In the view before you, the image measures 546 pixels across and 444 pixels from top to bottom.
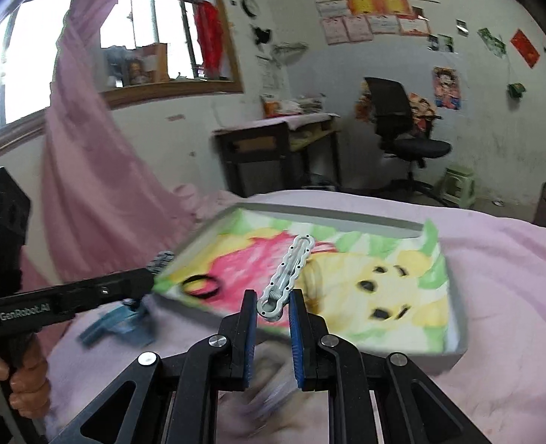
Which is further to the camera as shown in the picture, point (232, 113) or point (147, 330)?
point (232, 113)

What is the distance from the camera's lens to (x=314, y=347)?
7.4cm

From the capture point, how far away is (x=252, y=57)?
1335mm

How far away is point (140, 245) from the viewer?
0.577m

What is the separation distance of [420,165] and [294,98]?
4.090 ft

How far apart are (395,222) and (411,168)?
1.493 meters

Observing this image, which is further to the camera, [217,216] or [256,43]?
[256,43]

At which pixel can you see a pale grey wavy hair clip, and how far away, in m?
(286, 277), 0.128 m

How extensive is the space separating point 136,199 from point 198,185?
0.449m

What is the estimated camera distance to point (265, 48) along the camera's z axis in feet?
4.793

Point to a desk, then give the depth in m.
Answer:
[275,150], 0.992 m

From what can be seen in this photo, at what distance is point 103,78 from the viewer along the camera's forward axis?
0.535 metres

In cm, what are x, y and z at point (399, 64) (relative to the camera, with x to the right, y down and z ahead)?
(104.0, -132.3, 136.0)

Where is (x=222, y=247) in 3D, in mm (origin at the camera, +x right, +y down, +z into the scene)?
(-78, 39, 350)

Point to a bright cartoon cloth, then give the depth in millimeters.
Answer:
[380,285], 249 millimeters

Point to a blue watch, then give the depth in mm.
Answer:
(117, 322), 191 mm

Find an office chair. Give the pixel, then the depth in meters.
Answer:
(420,148), 1.225 meters

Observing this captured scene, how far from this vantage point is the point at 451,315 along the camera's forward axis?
0.555ft

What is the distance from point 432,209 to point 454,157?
1.680m

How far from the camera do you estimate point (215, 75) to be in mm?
1084

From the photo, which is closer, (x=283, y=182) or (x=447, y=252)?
(x=447, y=252)

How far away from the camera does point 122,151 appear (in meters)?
0.535
